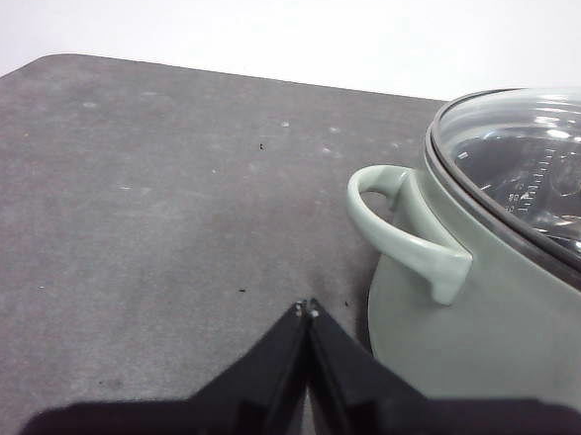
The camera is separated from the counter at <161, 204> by 39.9 cm.
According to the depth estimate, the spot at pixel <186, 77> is 70.0 cm from the camera.
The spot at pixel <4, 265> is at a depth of 31.5 cm.
